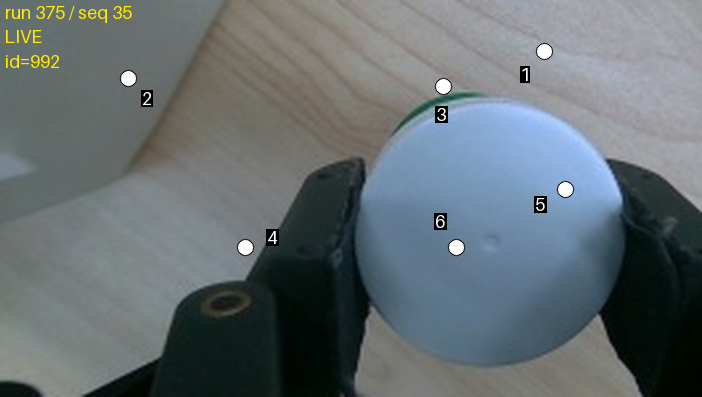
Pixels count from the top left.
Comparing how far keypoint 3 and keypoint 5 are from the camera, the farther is keypoint 3.
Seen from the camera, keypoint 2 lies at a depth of 6 inches.
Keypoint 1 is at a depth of 6 inches.
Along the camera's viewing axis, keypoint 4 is 7 inches out.
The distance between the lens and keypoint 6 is 3 inches.
